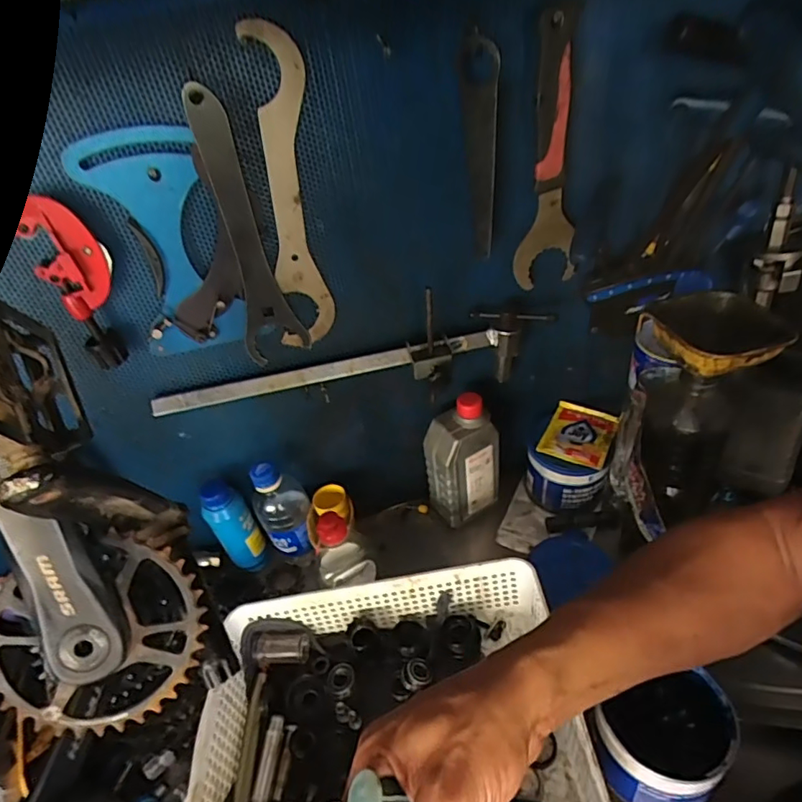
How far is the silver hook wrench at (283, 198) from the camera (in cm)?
48.1
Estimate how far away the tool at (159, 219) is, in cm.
46.5
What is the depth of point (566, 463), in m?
0.65
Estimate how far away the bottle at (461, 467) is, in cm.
66.1
